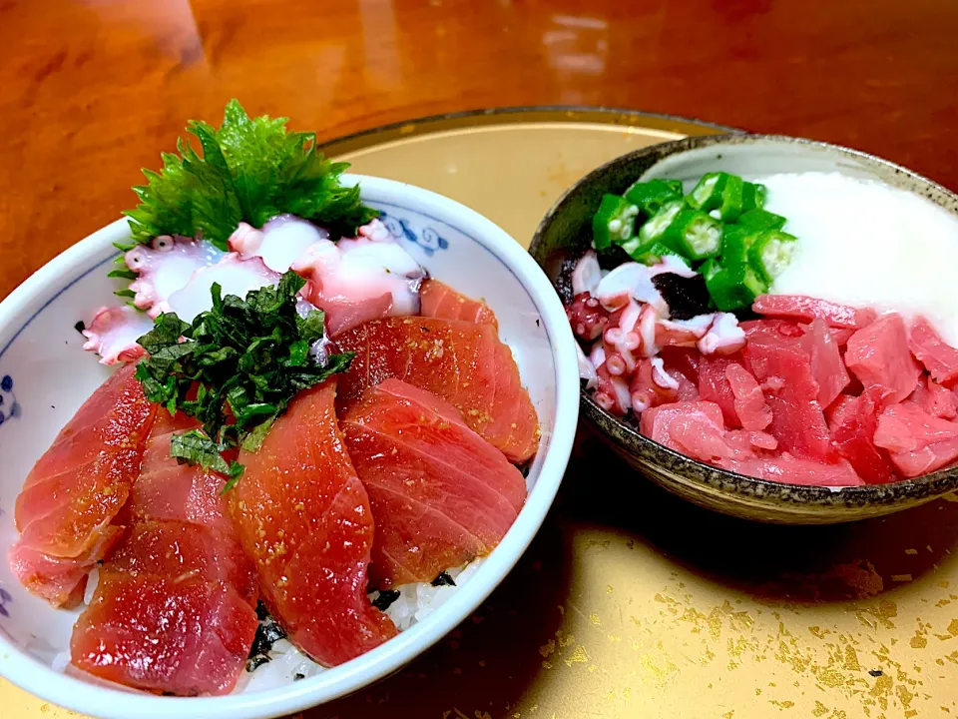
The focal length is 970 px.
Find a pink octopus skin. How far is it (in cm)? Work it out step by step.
Position in the image: (360, 279)
Opposite edges: (293, 271), (424, 278)
Apparent span = √((424 − 293)² + (278 − 271)²) = 131 px
Actual span ≈ 3.5 cm
Distance from the camera = focal length × actual span / apparent span = 970 × 3.5 / 131 = 25.9 cm
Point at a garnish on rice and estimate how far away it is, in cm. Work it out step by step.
Position in the image: (234, 369)
Opposite edges: (170, 447), (321, 312)
Apparent span = √((321 − 170)² + (447 − 312)²) = 203 px
Actual span ≈ 4.8 cm
Distance from the camera = focal length × actual span / apparent span = 970 × 4.8 / 203 = 22.9 cm
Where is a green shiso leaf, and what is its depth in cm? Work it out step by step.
Position in the image: (243, 182)
Opposite edges: (134, 190), (341, 174)
Apparent span = √((341 − 134)² + (190 − 174)²) = 208 px
Actual span ≈ 5.8 cm
Distance from the camera = focal length × actual span / apparent span = 970 × 5.8 / 208 = 27.0 cm
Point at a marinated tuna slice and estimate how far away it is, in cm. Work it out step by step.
Position in the image: (311, 532)
Opposite edges: (289, 404), (335, 664)
Apparent span = √((335 − 289)² + (664 − 404)²) = 264 px
Actual span ≈ 5.7 cm
Distance from the camera = focal length × actual span / apparent span = 970 × 5.7 / 264 = 20.9 cm
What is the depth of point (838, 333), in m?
0.273
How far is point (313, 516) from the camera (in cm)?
21.1
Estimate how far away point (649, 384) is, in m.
0.278
